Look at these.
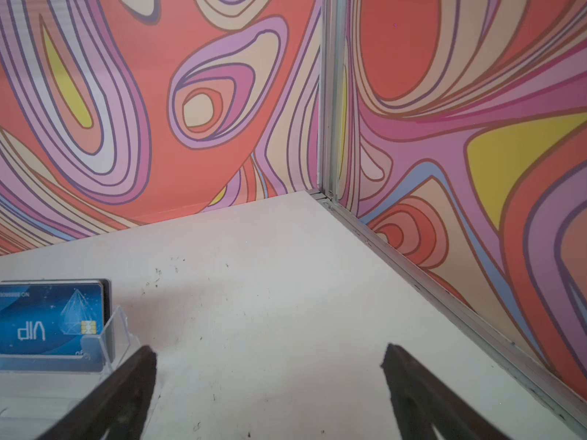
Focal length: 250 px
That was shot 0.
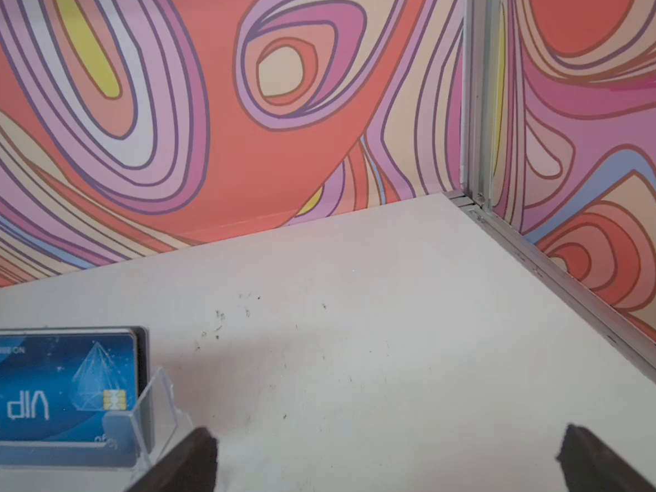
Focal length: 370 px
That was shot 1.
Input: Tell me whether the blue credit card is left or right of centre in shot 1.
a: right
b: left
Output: b
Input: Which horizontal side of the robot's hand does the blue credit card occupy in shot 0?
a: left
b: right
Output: a
